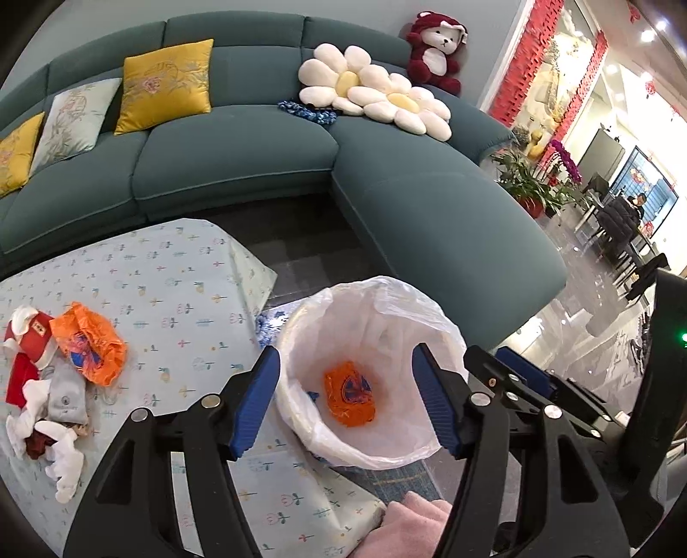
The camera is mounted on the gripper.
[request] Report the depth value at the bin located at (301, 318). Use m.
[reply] 0.325 meters.
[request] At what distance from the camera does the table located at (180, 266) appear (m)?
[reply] 0.348 meters.
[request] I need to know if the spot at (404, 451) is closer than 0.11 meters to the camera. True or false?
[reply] False.
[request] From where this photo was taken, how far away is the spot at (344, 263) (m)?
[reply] 1.029 meters.
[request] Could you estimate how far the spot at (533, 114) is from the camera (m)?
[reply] 1.367 meters.
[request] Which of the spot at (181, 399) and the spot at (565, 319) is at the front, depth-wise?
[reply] The spot at (181, 399).
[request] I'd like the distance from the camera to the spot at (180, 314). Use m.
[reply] 0.303 meters.
